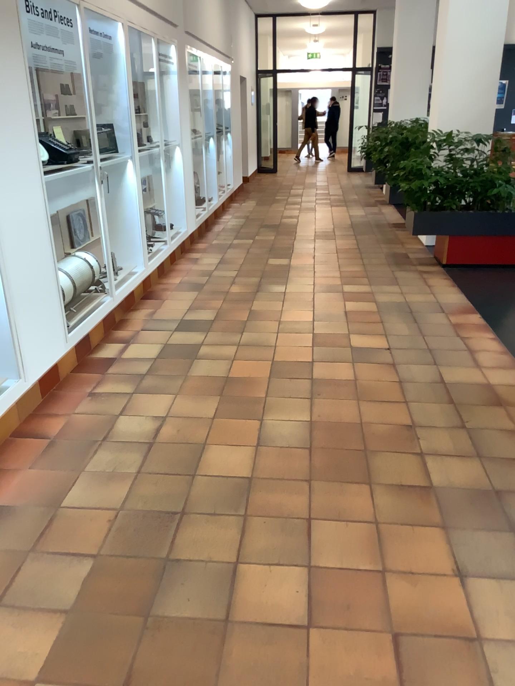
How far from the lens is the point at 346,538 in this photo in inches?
82.4

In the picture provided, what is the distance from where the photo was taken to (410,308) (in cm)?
446

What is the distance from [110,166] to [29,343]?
1.60 meters

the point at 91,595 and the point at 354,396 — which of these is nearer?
the point at 91,595

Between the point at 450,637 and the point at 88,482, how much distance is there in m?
1.52

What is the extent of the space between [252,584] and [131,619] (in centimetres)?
40

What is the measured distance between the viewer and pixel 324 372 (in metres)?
3.41

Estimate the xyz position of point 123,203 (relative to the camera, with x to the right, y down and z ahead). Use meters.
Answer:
(-1.00, -0.99, 4.28)

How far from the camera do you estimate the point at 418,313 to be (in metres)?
4.35

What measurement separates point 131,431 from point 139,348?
42.9 inches

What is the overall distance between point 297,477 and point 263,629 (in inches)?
31.5

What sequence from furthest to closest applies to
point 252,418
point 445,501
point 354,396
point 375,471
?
point 354,396 > point 252,418 > point 375,471 > point 445,501

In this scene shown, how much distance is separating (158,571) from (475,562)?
1097 millimetres

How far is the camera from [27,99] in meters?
2.85

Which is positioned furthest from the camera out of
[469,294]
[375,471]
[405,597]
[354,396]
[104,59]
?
[469,294]

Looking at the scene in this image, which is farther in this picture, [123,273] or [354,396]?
[123,273]

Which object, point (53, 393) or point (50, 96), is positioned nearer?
point (53, 393)

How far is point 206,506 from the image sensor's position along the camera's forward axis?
229cm

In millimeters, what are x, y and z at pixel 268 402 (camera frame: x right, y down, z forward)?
(64, 362, 3086)

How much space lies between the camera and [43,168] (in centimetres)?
344

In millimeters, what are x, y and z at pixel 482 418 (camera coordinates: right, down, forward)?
(1150, 420, 2885)

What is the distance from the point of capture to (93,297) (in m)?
3.92

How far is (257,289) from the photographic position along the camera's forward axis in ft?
16.3
